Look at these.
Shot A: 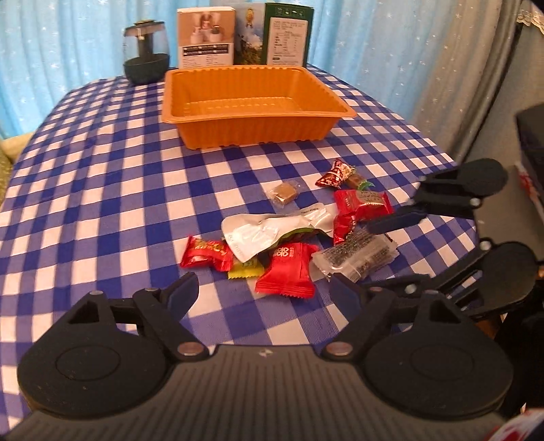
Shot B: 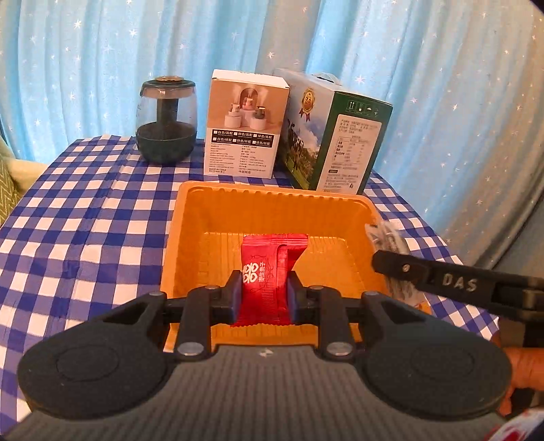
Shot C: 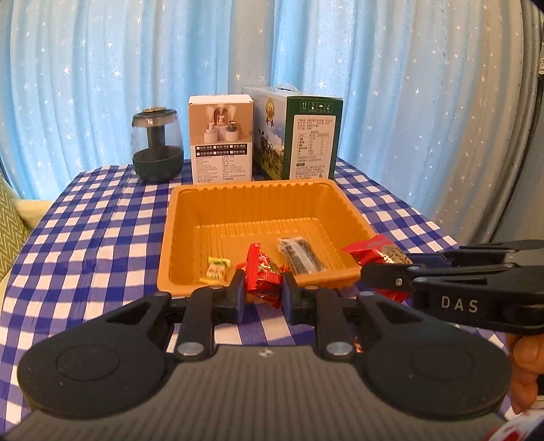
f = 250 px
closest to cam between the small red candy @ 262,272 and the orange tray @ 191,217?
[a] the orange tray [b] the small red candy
[b]
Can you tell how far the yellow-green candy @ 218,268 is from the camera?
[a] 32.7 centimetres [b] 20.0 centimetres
[a]
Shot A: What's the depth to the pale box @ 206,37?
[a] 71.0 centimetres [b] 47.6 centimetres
[b]
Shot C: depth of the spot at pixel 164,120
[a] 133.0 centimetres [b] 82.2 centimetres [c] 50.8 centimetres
[c]
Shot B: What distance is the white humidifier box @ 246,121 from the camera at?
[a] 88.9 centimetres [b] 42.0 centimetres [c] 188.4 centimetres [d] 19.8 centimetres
[b]
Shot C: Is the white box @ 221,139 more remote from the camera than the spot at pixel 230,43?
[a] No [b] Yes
[a]
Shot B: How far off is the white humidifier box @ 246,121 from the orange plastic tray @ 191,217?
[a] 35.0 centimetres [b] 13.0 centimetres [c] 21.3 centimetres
[c]
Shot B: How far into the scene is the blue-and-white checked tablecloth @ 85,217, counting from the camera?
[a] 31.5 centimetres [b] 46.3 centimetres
[a]
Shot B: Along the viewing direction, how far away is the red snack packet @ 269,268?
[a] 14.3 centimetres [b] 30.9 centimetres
[a]
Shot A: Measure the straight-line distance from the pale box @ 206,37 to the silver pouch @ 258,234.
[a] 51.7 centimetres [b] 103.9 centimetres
[a]
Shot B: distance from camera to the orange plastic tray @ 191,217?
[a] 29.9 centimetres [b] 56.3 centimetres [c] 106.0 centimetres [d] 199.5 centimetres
[a]
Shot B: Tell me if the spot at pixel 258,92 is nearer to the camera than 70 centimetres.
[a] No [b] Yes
[b]
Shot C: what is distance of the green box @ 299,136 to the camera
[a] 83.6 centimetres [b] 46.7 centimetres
[b]
